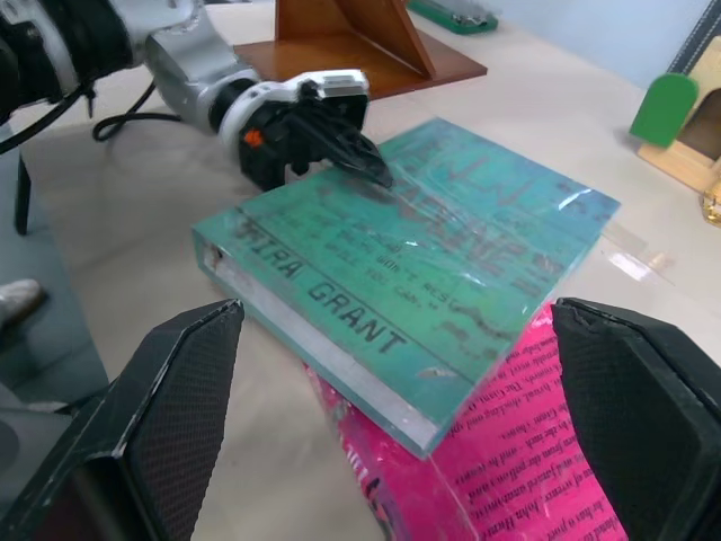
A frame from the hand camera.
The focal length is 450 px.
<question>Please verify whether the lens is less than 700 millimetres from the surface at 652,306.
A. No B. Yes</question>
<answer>B. Yes</answer>
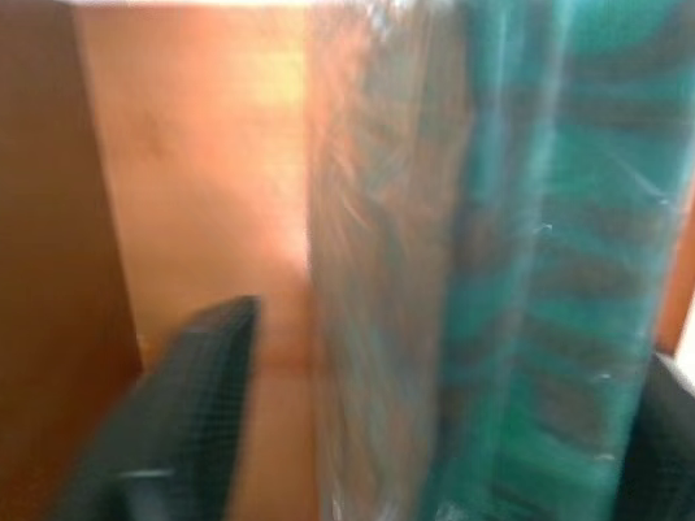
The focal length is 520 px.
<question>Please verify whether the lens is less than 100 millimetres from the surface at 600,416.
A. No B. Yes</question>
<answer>B. Yes</answer>
